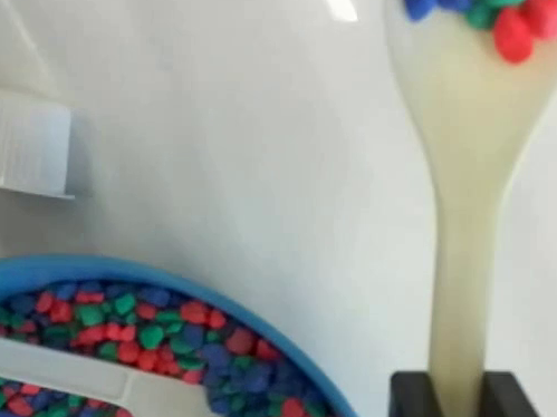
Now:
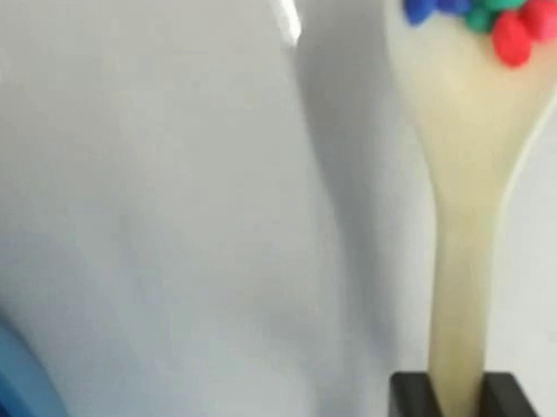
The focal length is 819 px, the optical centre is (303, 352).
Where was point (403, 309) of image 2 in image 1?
[555, 259]
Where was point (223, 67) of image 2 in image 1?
[393, 103]
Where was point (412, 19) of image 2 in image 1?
moved
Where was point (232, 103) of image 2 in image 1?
[403, 128]
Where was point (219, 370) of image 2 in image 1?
[417, 330]
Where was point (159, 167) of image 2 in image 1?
[353, 185]
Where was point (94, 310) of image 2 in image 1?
[316, 300]
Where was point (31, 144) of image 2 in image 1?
[256, 185]
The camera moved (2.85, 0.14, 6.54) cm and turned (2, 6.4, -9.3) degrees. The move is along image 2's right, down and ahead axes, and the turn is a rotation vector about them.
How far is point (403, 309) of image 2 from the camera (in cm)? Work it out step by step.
Same point in image 1: (555, 259)
Lens distortion: small
Without the rotation = (555, 259) rotated by (-2, -6.4, 9.3) degrees = (467, 323)
Disparity in x = 467 - 403 = 64 px
Pixels from centre = 467 - 303 = 164 px
Depth = (focal length * move right - pixels from centre * move ahead) / disparity = (819 * 2.85 - 164 * 6.54) / 64 = (2334.15 - 1072.56) / 64 = 1261.59 / 64 = 19.7 cm
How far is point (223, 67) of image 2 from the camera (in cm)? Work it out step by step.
Same point in image 1: (393, 103)
Lens distortion: small
Without the rotation = (393, 103) rotated by (-2, -6.4, 9.3) degrees = (337, 146)
Disparity in x = 337 - 223 = 114 px
Pixels from centre = 337 - 303 = 34 px
Depth = (focal length * move right - pixels from centre * move ahead) / disparity = (819 * 2.85 - 34 * 6.54) / 114 = (2334.15 - 222.36) / 114 = 2111.79 / 114 = 18.5 cm
